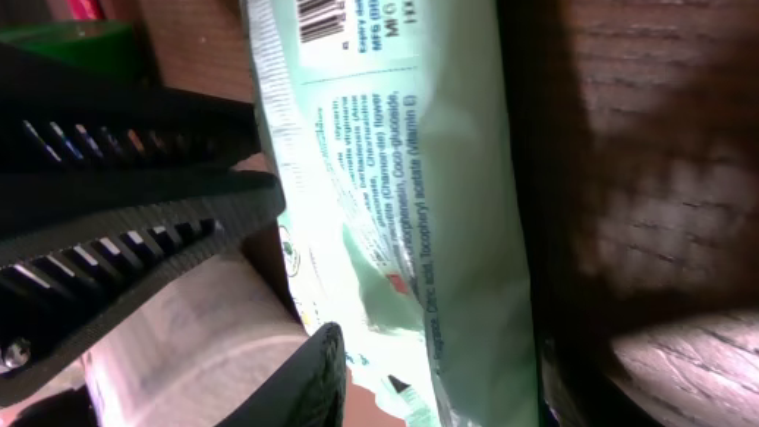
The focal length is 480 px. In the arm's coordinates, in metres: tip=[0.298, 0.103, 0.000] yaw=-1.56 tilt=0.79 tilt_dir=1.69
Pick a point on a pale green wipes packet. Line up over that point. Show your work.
Pale green wipes packet: at (369, 8)
Spot straight below the gripper: (431, 362)
Gap right in the picture ≈ -0.009 m
Gap up in the picture ≈ 0.066 m
Picture right, in the arm's axes = (cos(yaw), sin(yaw)) = (cos(-1.56), sin(-1.56)) = (0.011, -1.000)
Picture up, in the arm's axes = (-sin(yaw), cos(yaw)) = (1.000, 0.011)
Move = gap right * picture right + gap up * picture up = -0.009 * (0.011, -1.000) + 0.066 * (1.000, 0.011) = (0.066, 0.010) m
Goal = tip + move = (0.298, 0.103) + (0.066, 0.010) = (0.364, 0.113) m
Distance to move = sqrt(0.066^2 + 0.010^2) = 0.067 m
Lined up already (within 0.02 m)? 0.067 >= 0.02, so no
